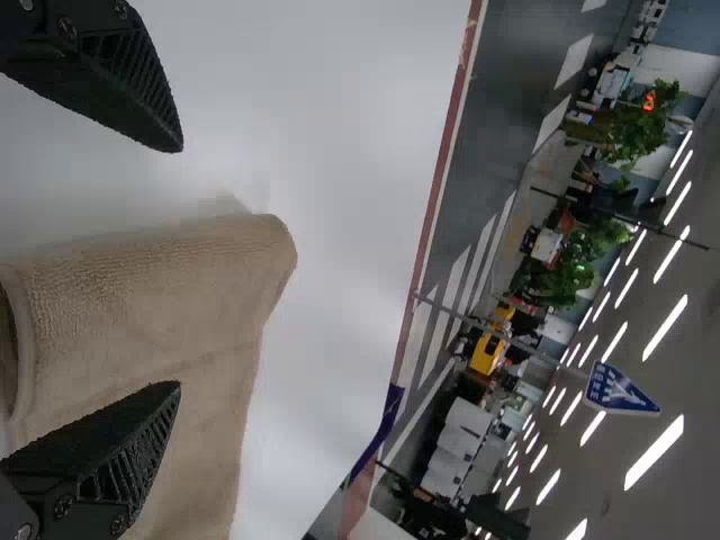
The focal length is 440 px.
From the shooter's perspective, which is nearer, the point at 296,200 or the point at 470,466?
the point at 296,200

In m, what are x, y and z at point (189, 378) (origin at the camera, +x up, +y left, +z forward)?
(-0.084, 0.125, 0.325)

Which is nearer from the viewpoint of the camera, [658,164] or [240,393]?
[240,393]

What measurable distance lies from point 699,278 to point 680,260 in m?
0.991

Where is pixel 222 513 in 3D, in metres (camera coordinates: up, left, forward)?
(-0.251, 0.139, 0.443)

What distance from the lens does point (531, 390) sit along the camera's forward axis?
9591 mm

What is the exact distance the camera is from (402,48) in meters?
0.423

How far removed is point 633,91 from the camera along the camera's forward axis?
818.9cm

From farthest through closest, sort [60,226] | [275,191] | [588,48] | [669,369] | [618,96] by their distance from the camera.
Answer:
1. [618,96]
2. [588,48]
3. [669,369]
4. [275,191]
5. [60,226]

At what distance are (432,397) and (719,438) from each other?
418.4 cm

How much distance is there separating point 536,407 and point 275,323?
10.332 metres

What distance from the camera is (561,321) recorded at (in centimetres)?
1013.8

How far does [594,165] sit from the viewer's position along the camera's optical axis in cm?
895.9

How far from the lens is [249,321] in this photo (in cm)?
34.8

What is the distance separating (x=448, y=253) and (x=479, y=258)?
1.578m

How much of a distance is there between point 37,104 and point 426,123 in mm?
437

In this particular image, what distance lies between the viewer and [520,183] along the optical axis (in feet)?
20.226

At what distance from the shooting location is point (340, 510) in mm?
5173

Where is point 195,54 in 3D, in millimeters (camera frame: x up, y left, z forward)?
(116, 90, 240)

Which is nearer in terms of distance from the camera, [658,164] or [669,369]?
[669,369]

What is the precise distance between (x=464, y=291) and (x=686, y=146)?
5983 millimetres

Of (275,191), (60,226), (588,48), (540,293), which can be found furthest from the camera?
(540,293)

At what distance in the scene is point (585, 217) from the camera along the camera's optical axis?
9.531 m
